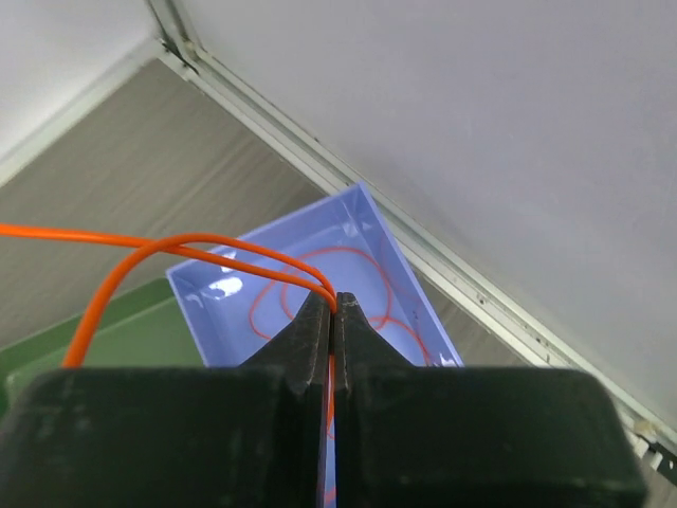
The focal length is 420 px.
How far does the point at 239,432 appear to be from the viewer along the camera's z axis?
0.032 metres

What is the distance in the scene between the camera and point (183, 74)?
44.3 centimetres

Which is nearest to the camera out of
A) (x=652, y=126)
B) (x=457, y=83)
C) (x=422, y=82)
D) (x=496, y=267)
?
(x=652, y=126)

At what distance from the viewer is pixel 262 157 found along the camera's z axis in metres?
0.416

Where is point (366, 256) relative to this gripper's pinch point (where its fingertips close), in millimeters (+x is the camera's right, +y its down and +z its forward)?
(27, -15, 237)

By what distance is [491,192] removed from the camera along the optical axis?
30.8cm

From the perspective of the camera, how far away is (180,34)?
45.9 cm

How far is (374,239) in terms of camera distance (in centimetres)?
35.8

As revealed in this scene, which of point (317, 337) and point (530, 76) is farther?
point (530, 76)

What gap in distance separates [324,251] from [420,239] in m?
0.107

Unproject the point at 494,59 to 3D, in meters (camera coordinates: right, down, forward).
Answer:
(0.081, -0.102, 0.217)

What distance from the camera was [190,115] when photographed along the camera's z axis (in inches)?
16.79

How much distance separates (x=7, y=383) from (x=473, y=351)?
40.4 cm

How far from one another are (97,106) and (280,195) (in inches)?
8.61

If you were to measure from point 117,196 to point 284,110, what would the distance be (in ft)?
0.631

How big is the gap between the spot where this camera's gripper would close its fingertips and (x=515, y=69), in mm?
159

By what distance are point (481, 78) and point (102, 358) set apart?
1.206ft

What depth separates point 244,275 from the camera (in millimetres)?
377

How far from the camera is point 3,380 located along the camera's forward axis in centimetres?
34.6

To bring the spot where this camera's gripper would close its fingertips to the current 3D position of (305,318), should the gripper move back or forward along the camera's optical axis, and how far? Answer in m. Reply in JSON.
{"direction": "back", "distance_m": 0.035}

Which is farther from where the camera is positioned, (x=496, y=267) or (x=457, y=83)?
(x=496, y=267)

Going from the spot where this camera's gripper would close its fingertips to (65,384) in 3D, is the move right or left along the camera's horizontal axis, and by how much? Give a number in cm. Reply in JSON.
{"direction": "left", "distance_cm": 2.0}

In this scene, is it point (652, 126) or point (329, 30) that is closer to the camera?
point (652, 126)

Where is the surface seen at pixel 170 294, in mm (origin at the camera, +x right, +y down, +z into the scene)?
(-150, 37, 366)

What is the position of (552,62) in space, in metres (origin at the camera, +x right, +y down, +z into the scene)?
(0.101, -0.091, 0.195)

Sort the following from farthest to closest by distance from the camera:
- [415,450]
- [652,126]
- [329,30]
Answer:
1. [329,30]
2. [652,126]
3. [415,450]

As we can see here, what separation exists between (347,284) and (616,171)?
0.225 metres
